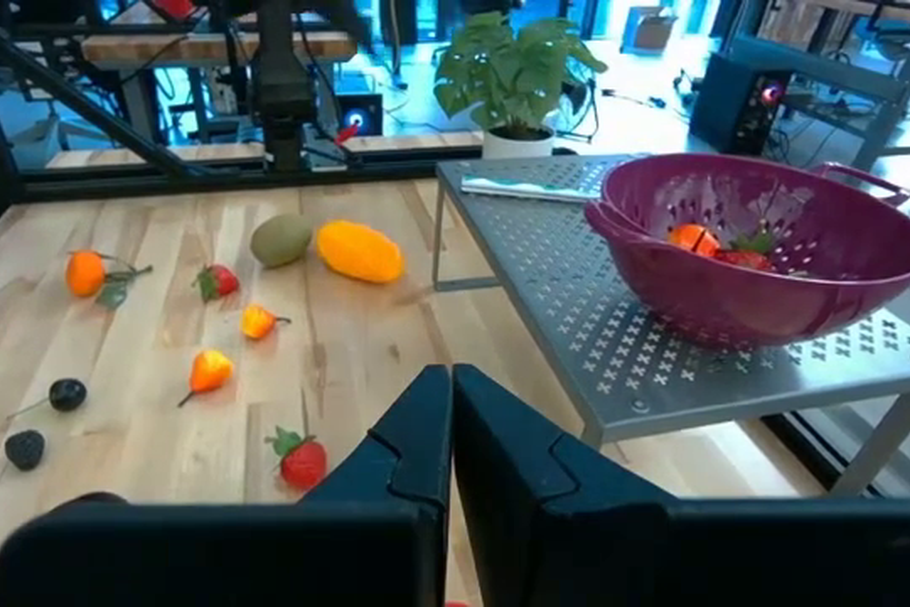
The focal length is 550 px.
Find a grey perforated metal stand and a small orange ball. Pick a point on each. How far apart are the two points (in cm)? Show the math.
Grey perforated metal stand: at (653, 385), depth ≈ 27.4 cm
Small orange ball: at (86, 263), depth ≈ 54.1 cm
Offset across the image ≈ 44.7 cm
Depth offset = 54.1 - 27.4 = 26.7 cm
Straight-line distance = sqrt(offset across the image^2 + depth offset^2) = sqrt(44.7^2 + 26.7^2) = 52.1 cm
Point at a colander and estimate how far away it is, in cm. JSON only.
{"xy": [851, 253], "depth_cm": 29.3}
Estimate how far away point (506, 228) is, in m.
0.403
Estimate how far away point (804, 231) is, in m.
0.316
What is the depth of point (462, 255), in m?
0.633
